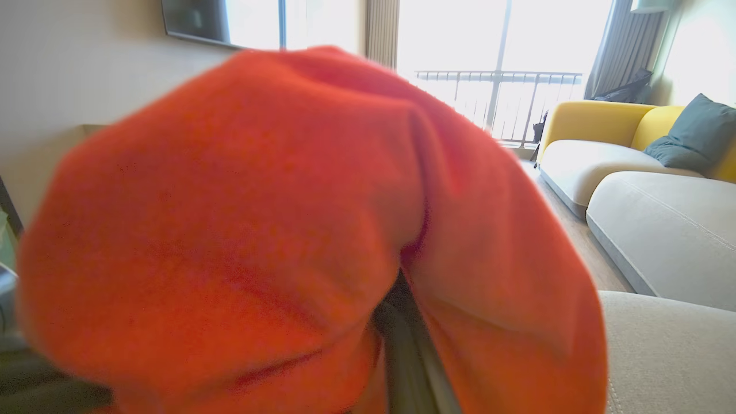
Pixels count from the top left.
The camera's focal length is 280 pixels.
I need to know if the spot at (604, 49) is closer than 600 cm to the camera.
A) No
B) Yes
B

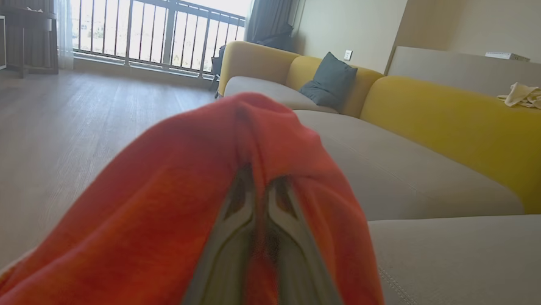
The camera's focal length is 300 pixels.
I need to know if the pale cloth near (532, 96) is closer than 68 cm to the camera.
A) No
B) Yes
A

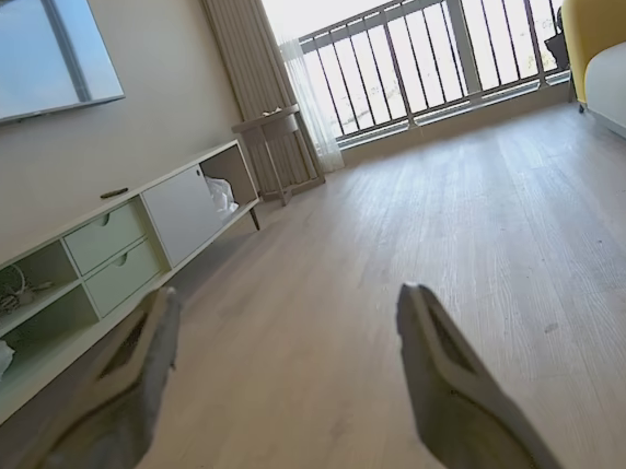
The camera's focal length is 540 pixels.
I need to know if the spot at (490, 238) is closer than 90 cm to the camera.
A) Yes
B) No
B

